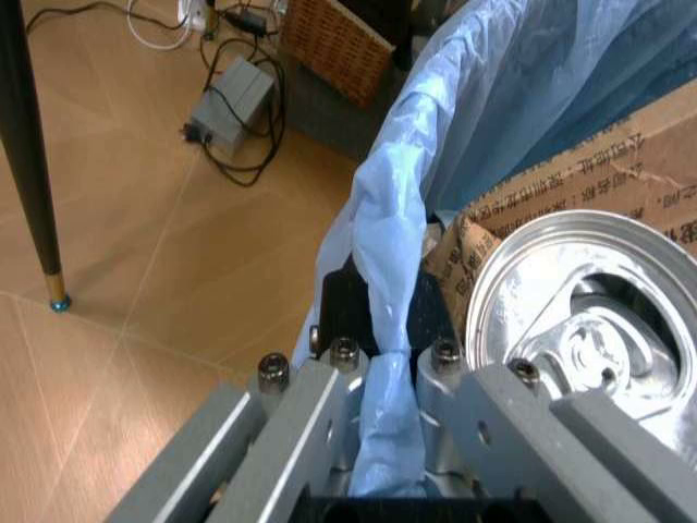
### What distance is point (537, 70) from the camera at? Answer in a sentence.
From the look of it, point (537, 70) is 18.4 cm from the camera.

### What's the z-distance of point (384, 105) from the camera? Answer in a sentence.
In camera coordinates, point (384, 105) has a depth of 110.6 cm.

### How much distance separates the camera from point (28, 298)? Answer in a sentence.
In camera coordinates, point (28, 298) has a depth of 69.4 cm.

### Is point (163, 37) less than 230 cm away from where the picture was taken?
yes

### Need to know the nearer one: point (28, 382) or point (82, 71). Answer in a sentence.
Between point (28, 382) and point (82, 71), the lens is nearest to point (28, 382).

### What depth does the camera see point (318, 167) at? Answer in a sentence.
Relative to the camera, point (318, 167) sits at a depth of 106.8 cm.

